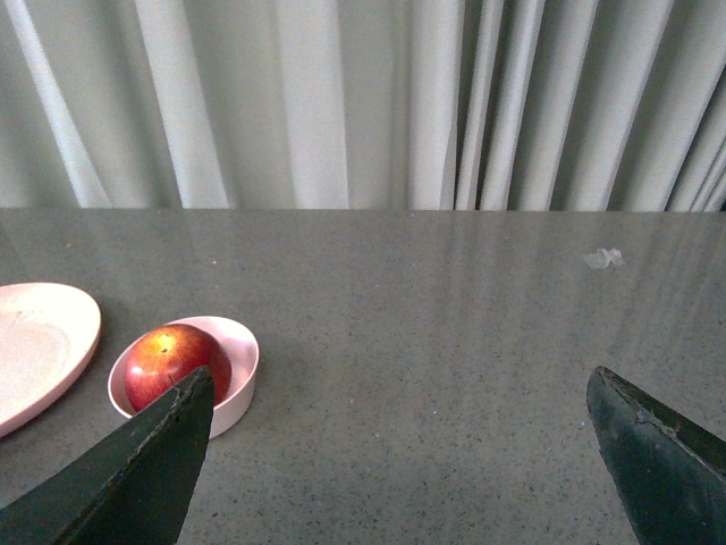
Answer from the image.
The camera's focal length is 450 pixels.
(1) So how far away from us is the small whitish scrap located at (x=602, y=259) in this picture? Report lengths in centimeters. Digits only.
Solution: 59.3
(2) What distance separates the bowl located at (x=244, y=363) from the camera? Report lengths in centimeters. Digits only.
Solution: 40.3
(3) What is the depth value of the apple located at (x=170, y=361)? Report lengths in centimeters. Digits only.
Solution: 33.1
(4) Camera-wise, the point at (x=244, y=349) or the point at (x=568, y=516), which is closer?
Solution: point at (x=568, y=516)
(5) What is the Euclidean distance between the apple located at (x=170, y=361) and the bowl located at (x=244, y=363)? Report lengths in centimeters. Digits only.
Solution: 8.2
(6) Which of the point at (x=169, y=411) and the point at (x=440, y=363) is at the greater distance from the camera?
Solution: point at (x=440, y=363)
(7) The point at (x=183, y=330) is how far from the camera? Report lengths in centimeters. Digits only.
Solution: 35.6
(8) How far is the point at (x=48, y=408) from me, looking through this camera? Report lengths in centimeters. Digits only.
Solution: 38.7
